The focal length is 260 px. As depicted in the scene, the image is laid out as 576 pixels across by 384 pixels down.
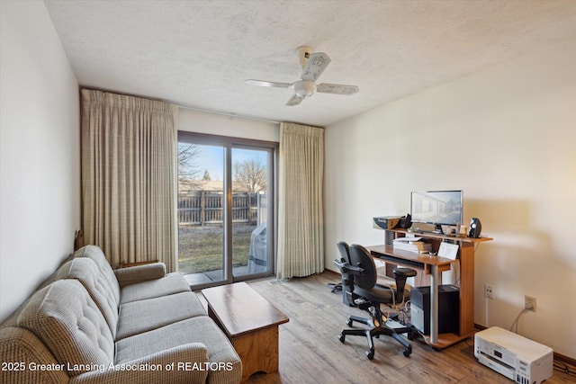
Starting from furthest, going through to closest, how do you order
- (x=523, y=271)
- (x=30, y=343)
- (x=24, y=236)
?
(x=523, y=271) > (x=24, y=236) > (x=30, y=343)

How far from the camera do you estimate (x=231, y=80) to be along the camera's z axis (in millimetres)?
2770

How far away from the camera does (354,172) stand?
409cm

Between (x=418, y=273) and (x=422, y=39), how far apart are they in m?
2.40

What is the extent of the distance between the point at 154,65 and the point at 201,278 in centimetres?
283

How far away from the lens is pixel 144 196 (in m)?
3.21

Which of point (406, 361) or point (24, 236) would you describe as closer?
point (24, 236)

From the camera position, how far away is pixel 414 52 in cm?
226

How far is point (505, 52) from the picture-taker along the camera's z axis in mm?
2264

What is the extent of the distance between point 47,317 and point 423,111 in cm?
363

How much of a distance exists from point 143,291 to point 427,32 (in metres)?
3.26

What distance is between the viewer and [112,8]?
173 centimetres

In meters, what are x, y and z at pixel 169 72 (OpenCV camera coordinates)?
(-1.17, -1.18, 2.59)

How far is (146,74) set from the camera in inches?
104

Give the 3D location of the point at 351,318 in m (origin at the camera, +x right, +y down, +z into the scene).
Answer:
(0.65, 1.29, 2.67)

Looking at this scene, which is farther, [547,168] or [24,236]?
[547,168]

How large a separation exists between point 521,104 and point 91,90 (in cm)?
435

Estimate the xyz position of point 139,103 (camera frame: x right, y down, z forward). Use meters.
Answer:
(-1.80, -1.07, 3.17)

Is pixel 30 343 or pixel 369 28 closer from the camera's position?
pixel 30 343

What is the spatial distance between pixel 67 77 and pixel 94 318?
2.16 meters

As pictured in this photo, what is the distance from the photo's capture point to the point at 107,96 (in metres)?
3.00

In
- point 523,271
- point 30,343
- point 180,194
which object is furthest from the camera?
point 180,194

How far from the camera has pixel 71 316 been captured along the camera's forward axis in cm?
120
